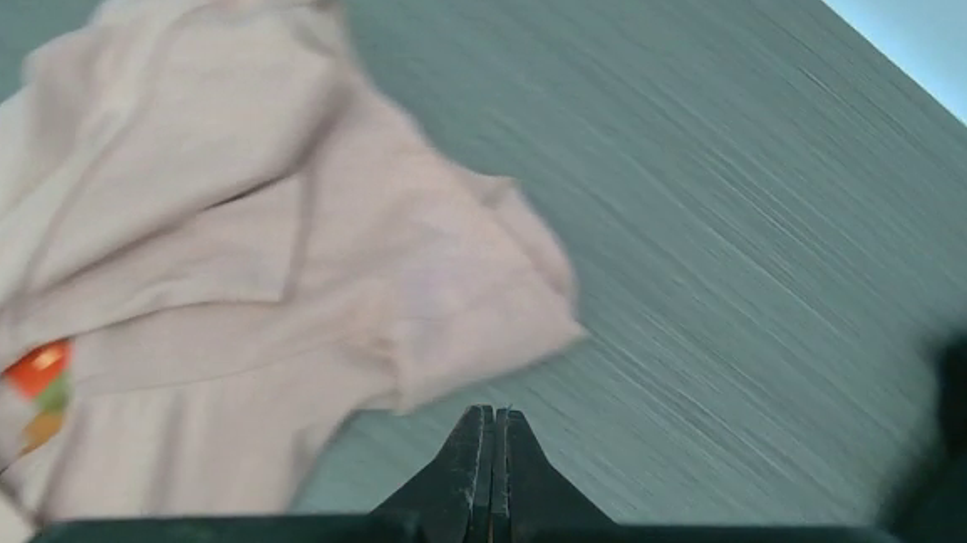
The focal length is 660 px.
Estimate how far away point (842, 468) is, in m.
0.377
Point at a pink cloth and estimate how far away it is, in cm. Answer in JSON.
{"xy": [205, 205], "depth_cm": 30.8}
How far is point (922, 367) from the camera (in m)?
0.404
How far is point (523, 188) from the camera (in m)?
0.370
